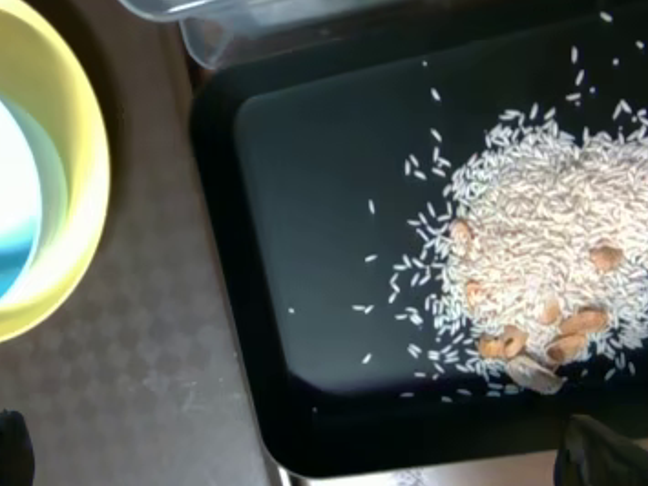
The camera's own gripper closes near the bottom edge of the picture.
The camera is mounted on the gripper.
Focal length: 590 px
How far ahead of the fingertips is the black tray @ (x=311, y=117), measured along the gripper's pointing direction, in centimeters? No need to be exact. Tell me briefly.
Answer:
The black tray @ (x=311, y=117): 21 cm.
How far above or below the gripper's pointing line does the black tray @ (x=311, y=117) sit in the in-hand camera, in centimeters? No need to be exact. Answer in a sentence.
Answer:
Offset is 1 cm up.
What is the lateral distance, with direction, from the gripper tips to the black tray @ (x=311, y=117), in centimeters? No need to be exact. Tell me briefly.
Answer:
Probably 1 cm to the right.
